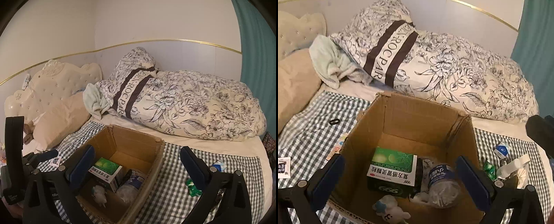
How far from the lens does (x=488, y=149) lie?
438 mm

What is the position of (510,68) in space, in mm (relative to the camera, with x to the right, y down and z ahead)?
(609, -282, 682)

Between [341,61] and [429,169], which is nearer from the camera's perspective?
[429,169]

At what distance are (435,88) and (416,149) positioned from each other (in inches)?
9.47

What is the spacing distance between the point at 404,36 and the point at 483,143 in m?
0.52

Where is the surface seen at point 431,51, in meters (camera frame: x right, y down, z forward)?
(0.068, -0.244, 0.510)

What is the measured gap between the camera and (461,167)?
10.3cm

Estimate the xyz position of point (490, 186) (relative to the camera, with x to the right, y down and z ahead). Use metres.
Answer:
(0.049, 0.046, 0.067)

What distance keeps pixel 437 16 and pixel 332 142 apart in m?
1.18

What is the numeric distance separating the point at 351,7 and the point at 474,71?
1.30 metres

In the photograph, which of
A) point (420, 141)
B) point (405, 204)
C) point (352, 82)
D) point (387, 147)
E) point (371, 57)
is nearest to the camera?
point (405, 204)

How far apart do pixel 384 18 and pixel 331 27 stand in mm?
1063

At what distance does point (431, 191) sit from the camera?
0.751ft

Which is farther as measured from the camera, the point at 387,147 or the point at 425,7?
the point at 425,7

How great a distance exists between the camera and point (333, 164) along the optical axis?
7.9cm

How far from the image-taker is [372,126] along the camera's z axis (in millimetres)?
292

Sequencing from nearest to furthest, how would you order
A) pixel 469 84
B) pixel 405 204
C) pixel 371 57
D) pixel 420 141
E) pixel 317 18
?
1. pixel 405 204
2. pixel 420 141
3. pixel 371 57
4. pixel 469 84
5. pixel 317 18

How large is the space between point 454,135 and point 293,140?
46.7cm

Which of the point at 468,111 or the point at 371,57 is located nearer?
the point at 371,57

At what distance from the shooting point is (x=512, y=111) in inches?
22.11

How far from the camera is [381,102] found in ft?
1.03

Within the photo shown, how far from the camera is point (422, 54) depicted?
489mm

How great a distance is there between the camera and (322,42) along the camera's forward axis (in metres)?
0.48
